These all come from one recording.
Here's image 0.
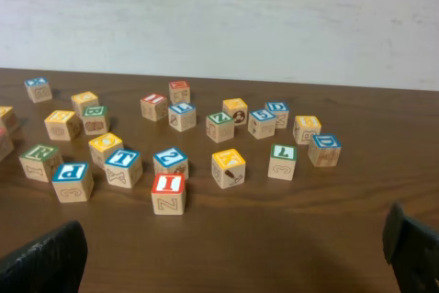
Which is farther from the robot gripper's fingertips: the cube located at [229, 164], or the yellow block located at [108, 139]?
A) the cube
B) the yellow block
B
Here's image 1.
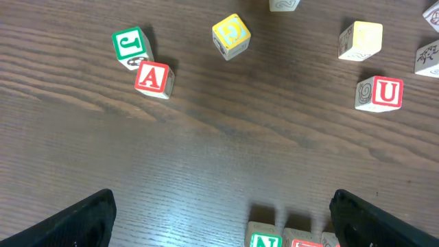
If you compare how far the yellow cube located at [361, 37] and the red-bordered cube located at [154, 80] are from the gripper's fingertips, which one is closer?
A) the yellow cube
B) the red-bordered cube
B
